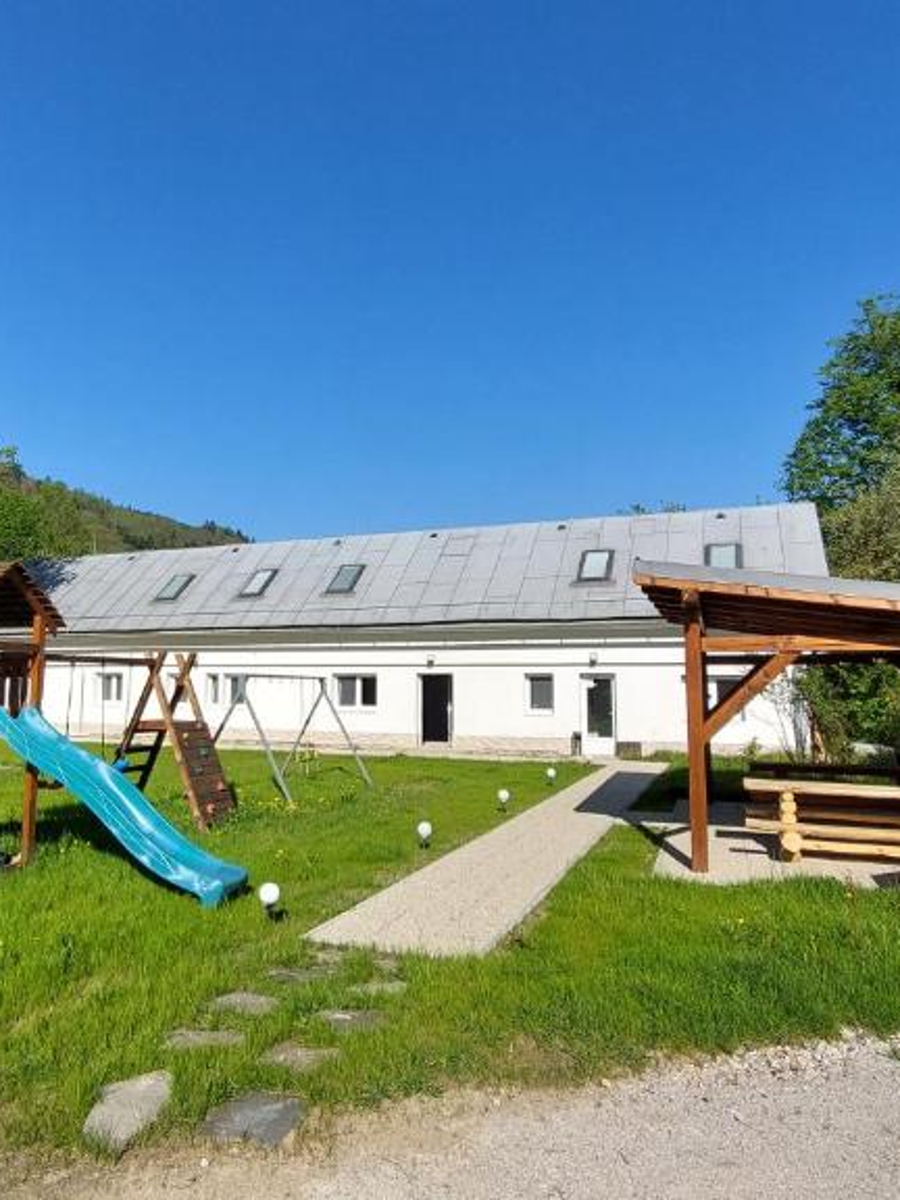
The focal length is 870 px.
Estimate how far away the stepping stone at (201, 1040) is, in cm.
423.2
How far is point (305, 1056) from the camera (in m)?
4.05
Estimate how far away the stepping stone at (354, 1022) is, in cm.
451.6
